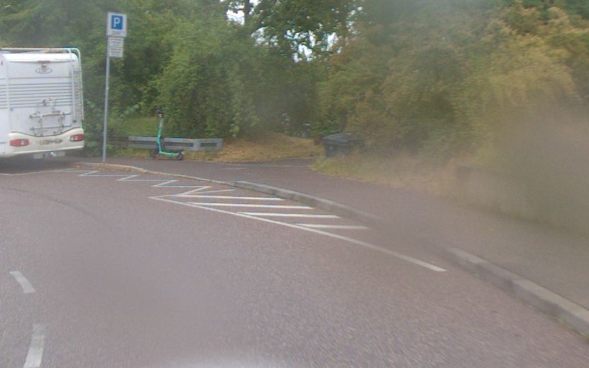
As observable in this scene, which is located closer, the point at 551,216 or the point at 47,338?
the point at 47,338

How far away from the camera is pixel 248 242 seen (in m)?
12.4

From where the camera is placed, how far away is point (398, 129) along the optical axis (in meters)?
20.1

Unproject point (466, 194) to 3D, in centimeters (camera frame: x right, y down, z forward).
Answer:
(263, 16, 1551)

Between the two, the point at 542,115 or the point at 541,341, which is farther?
the point at 542,115

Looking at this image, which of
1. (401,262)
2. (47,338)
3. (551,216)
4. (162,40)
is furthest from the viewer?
(162,40)

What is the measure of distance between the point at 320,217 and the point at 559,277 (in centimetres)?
642

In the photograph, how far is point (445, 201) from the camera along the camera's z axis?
15984mm

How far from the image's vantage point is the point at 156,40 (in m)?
31.2

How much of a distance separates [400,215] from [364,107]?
6.55 m

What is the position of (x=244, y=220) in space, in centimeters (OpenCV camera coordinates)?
(-72, 50, 1478)

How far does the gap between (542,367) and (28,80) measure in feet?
69.7

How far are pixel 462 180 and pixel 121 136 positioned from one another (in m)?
14.9

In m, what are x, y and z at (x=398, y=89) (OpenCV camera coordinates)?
(2.00, -1.72, 19.28)

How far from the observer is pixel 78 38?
3227 cm

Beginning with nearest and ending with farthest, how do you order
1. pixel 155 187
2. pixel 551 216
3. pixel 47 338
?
1. pixel 47 338
2. pixel 551 216
3. pixel 155 187

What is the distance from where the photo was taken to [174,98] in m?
28.1

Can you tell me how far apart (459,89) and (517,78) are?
3.73 ft

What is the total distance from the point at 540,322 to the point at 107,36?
20.1 metres

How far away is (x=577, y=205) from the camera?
1203cm

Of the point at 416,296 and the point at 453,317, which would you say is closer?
the point at 453,317

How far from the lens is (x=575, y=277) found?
8610 mm

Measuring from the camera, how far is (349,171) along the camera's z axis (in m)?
20.6
